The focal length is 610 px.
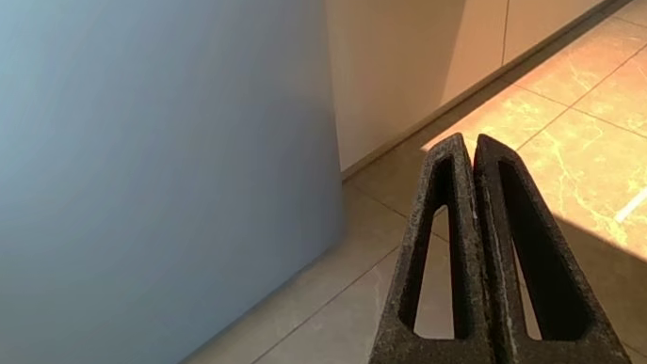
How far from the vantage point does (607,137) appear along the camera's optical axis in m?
1.375

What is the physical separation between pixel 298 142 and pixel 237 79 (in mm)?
169

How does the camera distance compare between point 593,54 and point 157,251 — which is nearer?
point 157,251

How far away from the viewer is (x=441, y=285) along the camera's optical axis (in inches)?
41.42

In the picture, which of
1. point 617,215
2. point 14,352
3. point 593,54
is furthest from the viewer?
point 593,54

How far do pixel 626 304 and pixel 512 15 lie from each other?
0.731 m

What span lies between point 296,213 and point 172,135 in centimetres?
29.2

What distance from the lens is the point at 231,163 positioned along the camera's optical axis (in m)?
0.884

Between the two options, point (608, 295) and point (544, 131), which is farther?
point (544, 131)

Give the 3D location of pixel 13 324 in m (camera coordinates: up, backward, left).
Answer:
(-0.164, -0.767, 0.353)

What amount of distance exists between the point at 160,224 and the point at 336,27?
1.408 ft

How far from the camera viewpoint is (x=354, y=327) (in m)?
1.045

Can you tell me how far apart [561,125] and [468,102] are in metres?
0.242

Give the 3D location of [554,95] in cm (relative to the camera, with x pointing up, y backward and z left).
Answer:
(22.9, -152.5, -60.5)

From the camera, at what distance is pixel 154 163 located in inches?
31.45

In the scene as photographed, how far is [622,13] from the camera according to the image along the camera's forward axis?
182.6 centimetres

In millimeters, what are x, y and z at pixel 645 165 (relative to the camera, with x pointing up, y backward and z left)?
(38, -1285, -729)

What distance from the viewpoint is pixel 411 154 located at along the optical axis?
1.367 m

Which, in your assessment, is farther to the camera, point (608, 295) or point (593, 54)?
point (593, 54)

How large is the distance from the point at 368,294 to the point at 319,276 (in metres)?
0.099

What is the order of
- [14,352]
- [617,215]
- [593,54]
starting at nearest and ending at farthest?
1. [14,352]
2. [617,215]
3. [593,54]

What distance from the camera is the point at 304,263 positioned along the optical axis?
3.646 feet

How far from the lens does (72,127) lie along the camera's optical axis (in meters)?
0.708
